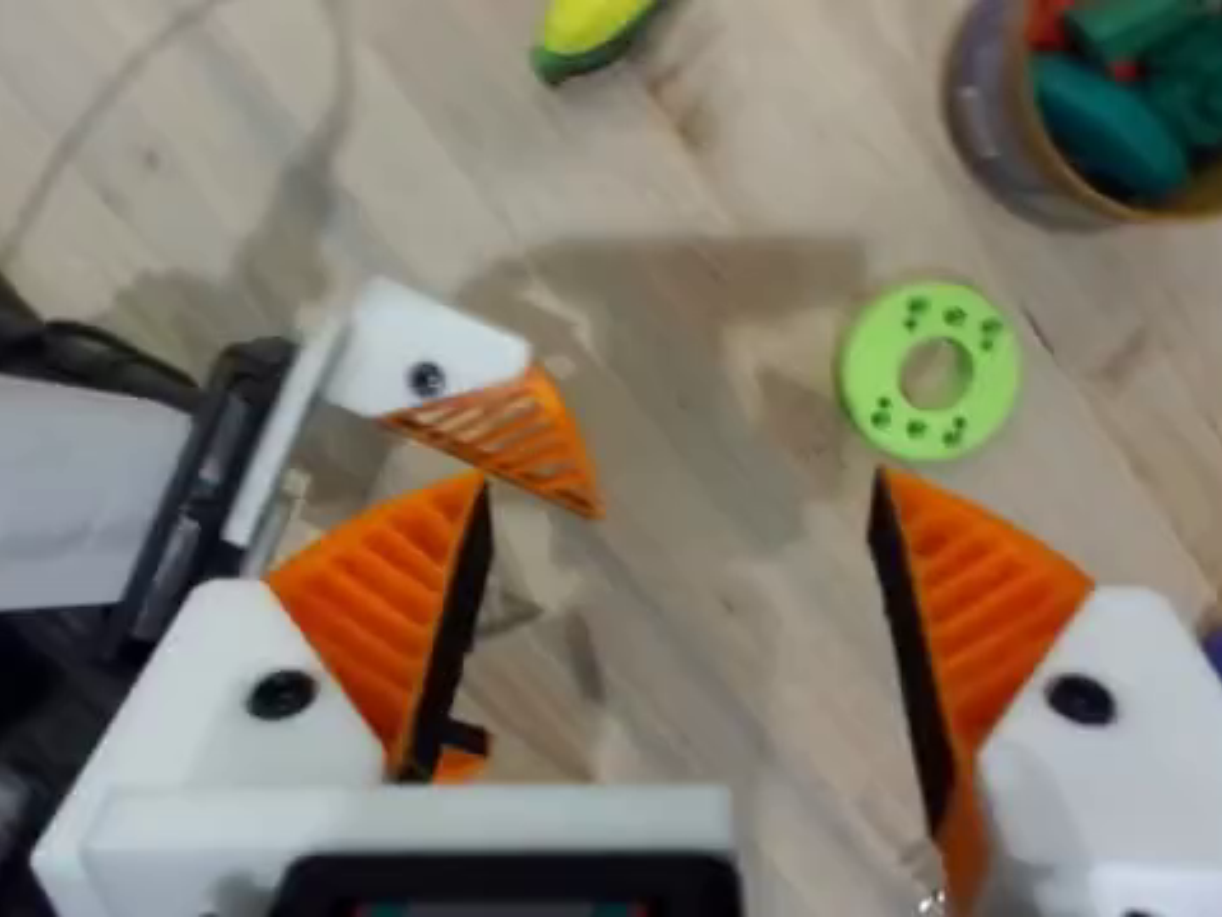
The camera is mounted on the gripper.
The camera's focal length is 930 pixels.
[request] Across, is the green disc at column 920, row 314 bigger than 200 millimetres?
[reply] no
[request] Looking at this photo, what's the depth of the small dark screw at column 286, row 689? Give it in millimetres.
[reply] 143 millimetres
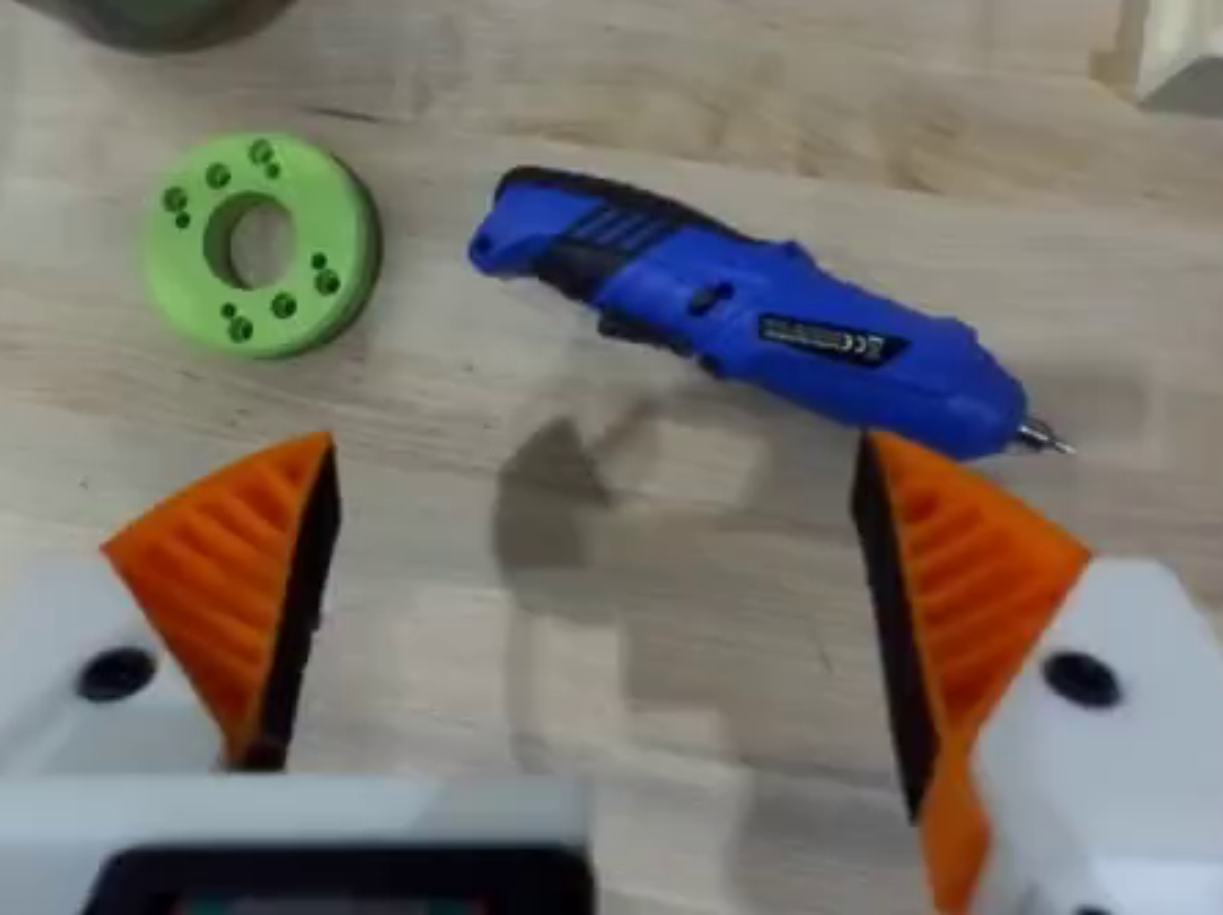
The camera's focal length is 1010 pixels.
[request] Looking at this photo, what's the depth of the green disc at column 270, row 322? Give it in millimetres.
[reply] 383 millimetres
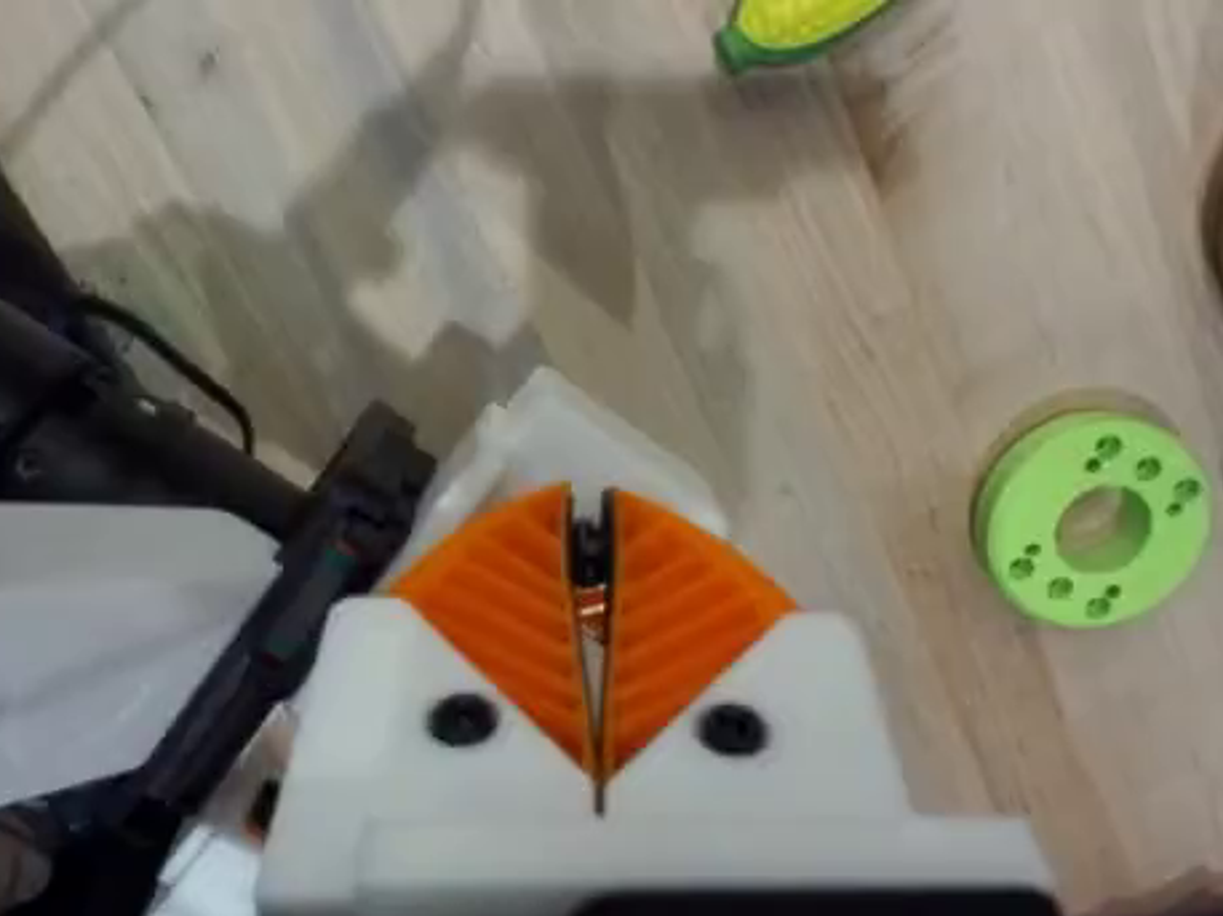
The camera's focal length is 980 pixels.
[request] Looking at this photo, what's the depth of the small dark screw at column 463, row 717? Give it in millimetres.
[reply] 145 millimetres
